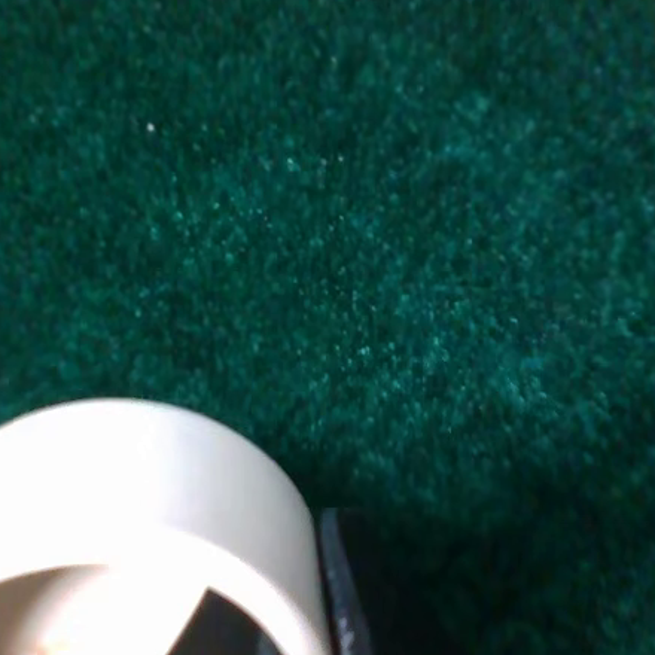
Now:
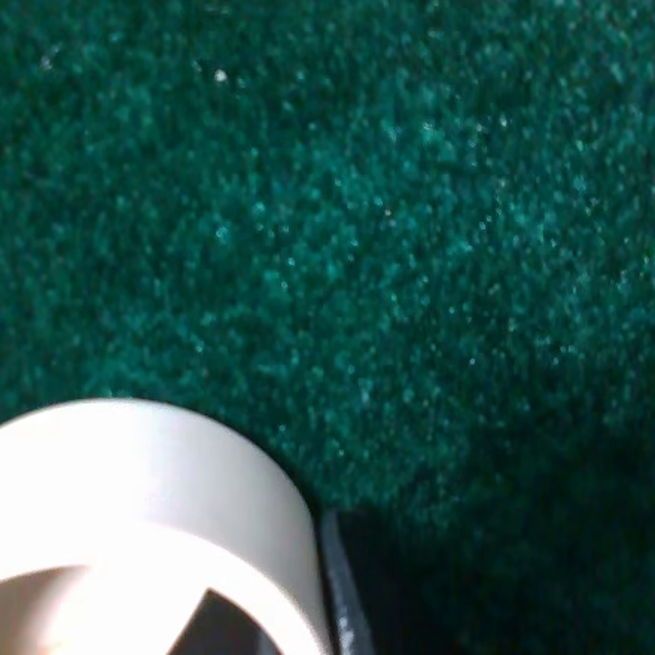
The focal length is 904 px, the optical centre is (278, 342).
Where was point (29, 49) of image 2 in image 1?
[20, 108]
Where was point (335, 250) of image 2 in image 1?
[233, 244]
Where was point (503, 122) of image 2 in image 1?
[342, 157]
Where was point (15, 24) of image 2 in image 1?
[11, 92]
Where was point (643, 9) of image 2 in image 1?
[429, 83]
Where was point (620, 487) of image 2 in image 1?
[437, 411]
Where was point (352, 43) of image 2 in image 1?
[239, 105]
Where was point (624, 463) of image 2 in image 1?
[439, 393]
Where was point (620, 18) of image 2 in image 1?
[414, 89]
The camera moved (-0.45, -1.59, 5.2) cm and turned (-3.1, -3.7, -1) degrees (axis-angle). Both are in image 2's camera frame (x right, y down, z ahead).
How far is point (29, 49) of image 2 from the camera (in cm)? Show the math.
In image 1: (20, 108)
Lens distortion: small
Without the rotation = (20, 108) rotated by (3.1, 3.7, 1) degrees = (83, 55)
Disparity in x = 83 - 29 = 54 px
Pixels from centre = 83 - 278 = -195 px
Depth = (focal length * move right - pixels from centre * move ahead) / disparity = (904 * (-0.45) - (-195) * 5.2) / 54 = (-406.8 - (-1014)) / 54 = 607.2 / 54 = 11.2 cm
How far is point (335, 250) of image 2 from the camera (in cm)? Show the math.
In image 1: (233, 244)
Lens distortion: small
Without the rotation = (233, 244) rotated by (3.1, 3.7, 1) degrees = (293, 194)
Disparity in y = 194 - 250 = -56 px
Pixels from centre = 194 - 342 = -148 px
Depth = (focal length * move down - pixels from centre * move ahead) / disparity = (904 * (-1.59) - (-148) * 5.2) / (-56) = (-1437.36 - (-769.6)) / (-56) = -667.76 / (-56) = 11.9 cm
